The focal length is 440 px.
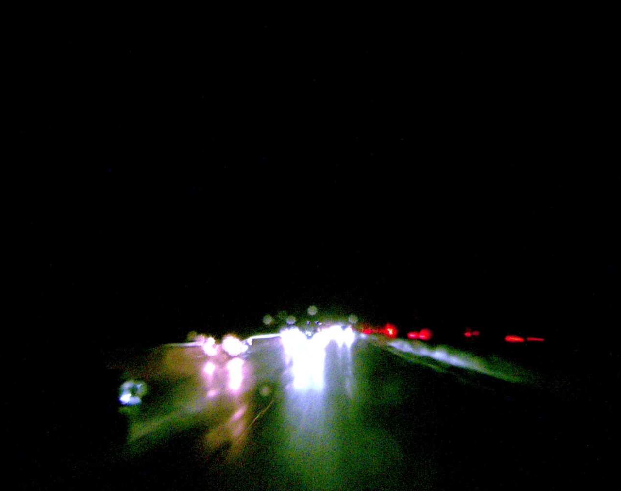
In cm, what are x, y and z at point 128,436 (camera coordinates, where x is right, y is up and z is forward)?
(-247, -256, 576)

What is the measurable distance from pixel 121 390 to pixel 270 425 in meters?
2.64

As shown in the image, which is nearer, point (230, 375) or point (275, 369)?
point (230, 375)

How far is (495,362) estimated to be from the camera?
962 cm

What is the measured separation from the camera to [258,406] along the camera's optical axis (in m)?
9.31

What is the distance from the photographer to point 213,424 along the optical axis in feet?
25.0

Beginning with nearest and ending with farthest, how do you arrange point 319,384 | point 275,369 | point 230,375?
point 319,384
point 230,375
point 275,369

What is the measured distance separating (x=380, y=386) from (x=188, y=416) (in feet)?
16.9

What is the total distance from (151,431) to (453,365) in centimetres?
937

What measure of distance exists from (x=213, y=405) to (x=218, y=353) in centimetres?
1813

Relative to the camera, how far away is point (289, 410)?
8.62 m

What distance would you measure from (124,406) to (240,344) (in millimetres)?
22258

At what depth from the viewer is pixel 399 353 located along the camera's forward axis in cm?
2423

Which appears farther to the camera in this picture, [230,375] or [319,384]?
[230,375]

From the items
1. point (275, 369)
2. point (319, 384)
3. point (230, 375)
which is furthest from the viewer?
point (275, 369)

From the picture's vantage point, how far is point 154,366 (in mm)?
21787

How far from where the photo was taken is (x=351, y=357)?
2217 cm

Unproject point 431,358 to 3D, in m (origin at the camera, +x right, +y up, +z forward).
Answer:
(4.68, -4.31, 16.41)

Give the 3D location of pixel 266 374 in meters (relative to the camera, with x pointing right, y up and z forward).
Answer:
(-1.66, -4.77, 15.96)

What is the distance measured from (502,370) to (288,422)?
4916 millimetres

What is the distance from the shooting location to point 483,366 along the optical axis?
10287 mm

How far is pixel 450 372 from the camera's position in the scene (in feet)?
42.5
